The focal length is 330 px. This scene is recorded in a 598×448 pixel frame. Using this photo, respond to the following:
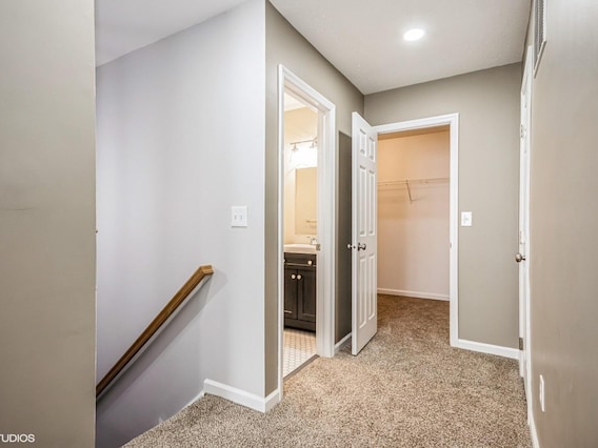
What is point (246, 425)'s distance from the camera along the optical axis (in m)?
1.85

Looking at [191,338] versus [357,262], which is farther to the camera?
[357,262]

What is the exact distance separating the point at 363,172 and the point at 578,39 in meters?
2.10

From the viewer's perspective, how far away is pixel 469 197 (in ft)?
10.1

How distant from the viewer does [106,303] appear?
2826mm

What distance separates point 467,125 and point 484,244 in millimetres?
1078

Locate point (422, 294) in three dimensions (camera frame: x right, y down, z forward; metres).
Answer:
(1.87, 1.08, 5.14)

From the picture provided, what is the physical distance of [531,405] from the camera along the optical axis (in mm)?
1860

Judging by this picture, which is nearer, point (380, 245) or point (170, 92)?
point (170, 92)

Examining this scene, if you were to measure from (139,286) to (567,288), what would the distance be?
261cm

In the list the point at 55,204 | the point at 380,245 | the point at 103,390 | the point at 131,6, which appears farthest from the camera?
the point at 380,245

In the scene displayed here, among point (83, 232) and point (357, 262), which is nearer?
point (83, 232)

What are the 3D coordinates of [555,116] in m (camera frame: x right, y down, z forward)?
(0.92, -0.39, 1.23)

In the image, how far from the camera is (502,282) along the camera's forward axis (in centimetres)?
293

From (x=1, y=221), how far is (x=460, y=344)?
132 inches

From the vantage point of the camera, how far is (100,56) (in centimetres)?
271

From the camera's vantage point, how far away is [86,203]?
38.2 inches

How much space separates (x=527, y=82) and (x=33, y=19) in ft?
8.15

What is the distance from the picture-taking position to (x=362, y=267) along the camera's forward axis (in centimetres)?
296

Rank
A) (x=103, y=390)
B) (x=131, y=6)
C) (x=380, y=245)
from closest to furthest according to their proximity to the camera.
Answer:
1. (x=131, y=6)
2. (x=103, y=390)
3. (x=380, y=245)

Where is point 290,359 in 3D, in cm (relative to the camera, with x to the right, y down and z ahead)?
(-8, 114, 278)

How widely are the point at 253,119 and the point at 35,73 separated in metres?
1.25

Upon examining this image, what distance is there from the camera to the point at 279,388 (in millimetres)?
2106
